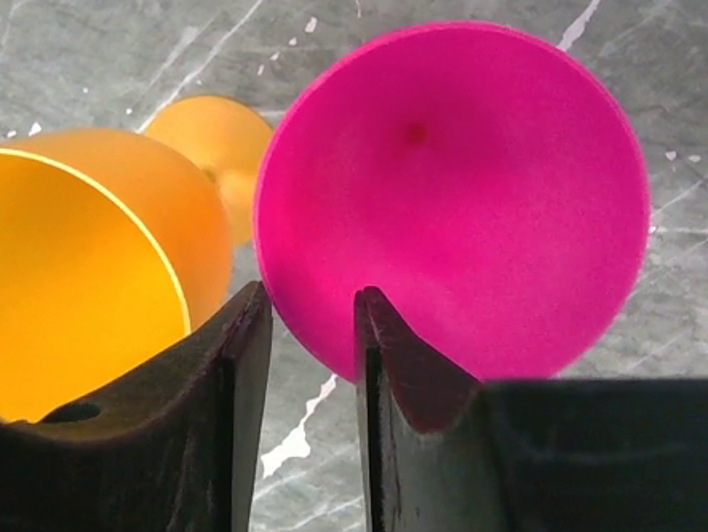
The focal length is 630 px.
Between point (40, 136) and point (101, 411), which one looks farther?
point (40, 136)

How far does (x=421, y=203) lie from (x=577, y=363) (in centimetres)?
19.0

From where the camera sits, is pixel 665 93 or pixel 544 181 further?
pixel 665 93

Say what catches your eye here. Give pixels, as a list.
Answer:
- pink glass [453,200]
- yellow wine glass [29,272]

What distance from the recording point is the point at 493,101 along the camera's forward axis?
0.149 meters

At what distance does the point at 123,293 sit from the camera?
22.1 centimetres

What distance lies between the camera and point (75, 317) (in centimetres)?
20.5

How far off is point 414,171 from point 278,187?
0.044 metres

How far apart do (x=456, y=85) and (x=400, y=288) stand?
0.181ft

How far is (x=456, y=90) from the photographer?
0.492ft

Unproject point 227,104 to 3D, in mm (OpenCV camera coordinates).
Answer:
(-59, -75, 285)

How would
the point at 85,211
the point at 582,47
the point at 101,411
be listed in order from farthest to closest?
1. the point at 582,47
2. the point at 85,211
3. the point at 101,411

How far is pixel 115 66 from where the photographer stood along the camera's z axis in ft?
0.932

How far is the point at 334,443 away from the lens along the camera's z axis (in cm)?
34.7

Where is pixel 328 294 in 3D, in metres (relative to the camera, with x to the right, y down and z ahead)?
(-0.007, 0.007, 0.160)

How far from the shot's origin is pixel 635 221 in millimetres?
137

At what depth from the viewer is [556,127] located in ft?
0.472

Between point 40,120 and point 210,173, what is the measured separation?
89mm
